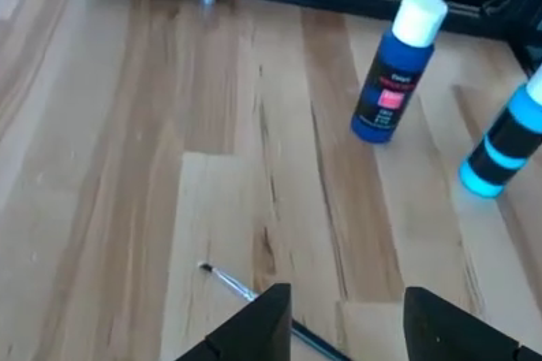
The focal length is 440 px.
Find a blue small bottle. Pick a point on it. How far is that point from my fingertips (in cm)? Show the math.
Where the fingertips would meet: pixel (350, 313), depth ≈ 11.0 cm
Blue small bottle: pixel (406, 49), depth ≈ 26.8 cm
Forward = object depth − fingertip depth = 26.8 − 11.0 = 15.8 cm
Right of the fingertips ≈ 4.8 cm
Down from the fingertips ≈ -13.2 cm
Total distance = √(forward² + right² + down²) = √(15.8² + 4.8² + (-13.2)²) = 21.1 cm
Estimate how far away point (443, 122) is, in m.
0.361
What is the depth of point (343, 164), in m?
0.308
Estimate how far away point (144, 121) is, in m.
0.290
